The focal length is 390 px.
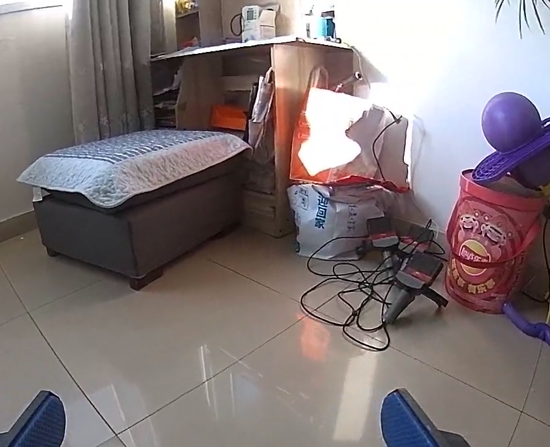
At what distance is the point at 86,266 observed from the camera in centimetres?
121.3

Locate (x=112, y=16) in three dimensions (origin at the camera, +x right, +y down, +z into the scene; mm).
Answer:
(-639, -907, 1383)

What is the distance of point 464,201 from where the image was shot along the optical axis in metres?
0.981

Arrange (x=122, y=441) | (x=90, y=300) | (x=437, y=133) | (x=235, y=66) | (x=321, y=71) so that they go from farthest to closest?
(x=235, y=66)
(x=321, y=71)
(x=437, y=133)
(x=90, y=300)
(x=122, y=441)

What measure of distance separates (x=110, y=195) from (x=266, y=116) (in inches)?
22.86

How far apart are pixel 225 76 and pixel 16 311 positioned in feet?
4.492

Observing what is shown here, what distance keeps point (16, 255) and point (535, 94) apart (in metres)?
1.906

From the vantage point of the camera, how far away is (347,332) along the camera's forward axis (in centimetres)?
90.5

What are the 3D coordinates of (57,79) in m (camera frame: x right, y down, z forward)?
(-0.963, -0.710, 1.524)

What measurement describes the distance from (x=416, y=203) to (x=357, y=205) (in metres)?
0.249

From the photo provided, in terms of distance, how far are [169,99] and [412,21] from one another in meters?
1.091

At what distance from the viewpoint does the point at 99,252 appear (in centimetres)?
110.7

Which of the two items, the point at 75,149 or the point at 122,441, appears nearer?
the point at 122,441

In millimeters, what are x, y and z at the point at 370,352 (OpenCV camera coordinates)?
(222, 284, 832)

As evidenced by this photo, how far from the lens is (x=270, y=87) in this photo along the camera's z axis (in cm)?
122.3

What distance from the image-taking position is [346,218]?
1211mm

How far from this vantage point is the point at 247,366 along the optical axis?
79.3cm

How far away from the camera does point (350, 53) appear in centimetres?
130.6

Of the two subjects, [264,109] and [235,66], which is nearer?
[264,109]

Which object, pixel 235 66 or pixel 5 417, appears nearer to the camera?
pixel 5 417

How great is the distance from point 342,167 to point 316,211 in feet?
0.529

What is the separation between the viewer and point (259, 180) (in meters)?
1.394

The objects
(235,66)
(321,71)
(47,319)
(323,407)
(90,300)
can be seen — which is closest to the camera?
(323,407)
